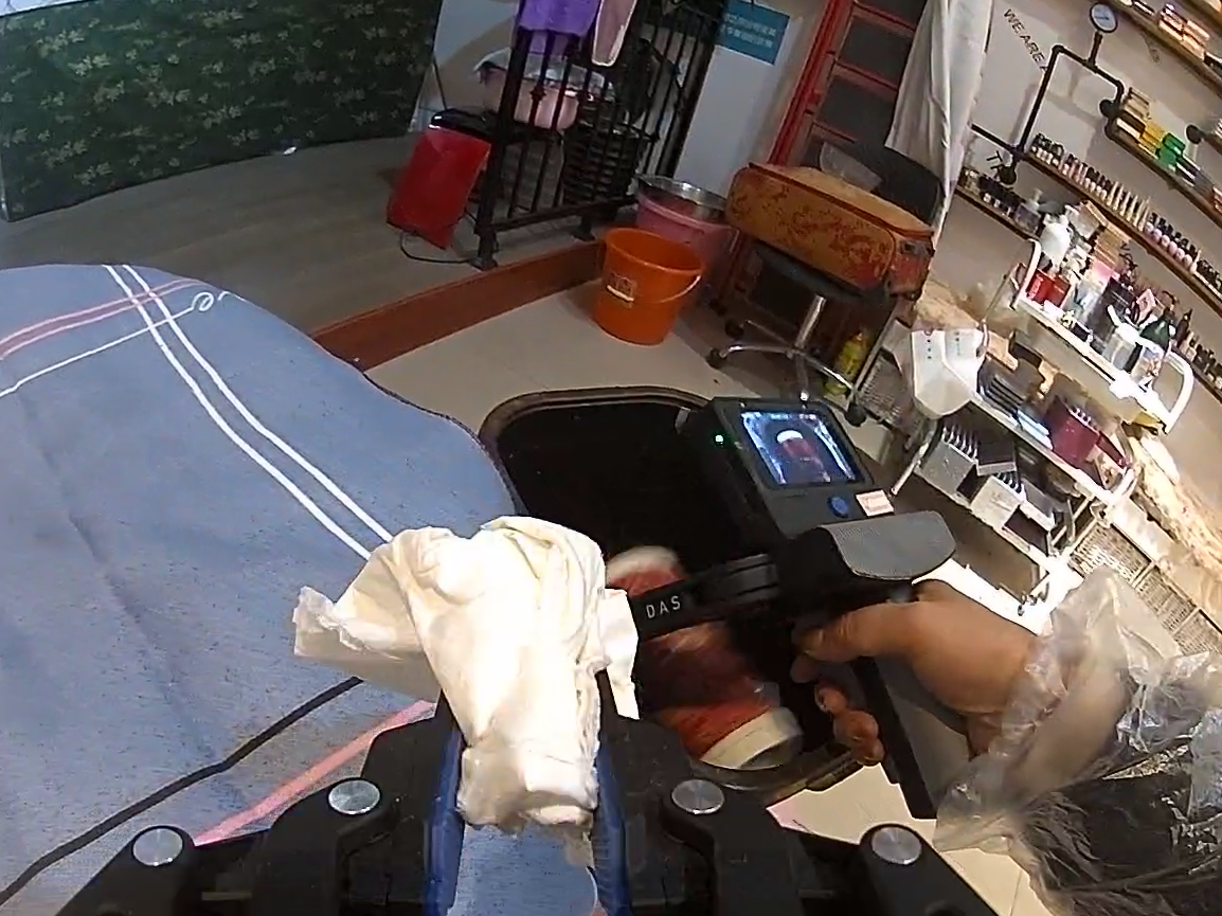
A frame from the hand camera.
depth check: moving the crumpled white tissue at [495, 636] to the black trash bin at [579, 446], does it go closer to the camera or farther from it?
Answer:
farther
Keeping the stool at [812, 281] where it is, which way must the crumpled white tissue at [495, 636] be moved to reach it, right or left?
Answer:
right
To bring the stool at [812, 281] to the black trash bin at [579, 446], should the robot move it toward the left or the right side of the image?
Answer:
left
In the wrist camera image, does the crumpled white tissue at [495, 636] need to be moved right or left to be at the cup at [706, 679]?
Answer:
right
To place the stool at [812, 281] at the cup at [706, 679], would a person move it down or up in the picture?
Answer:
down
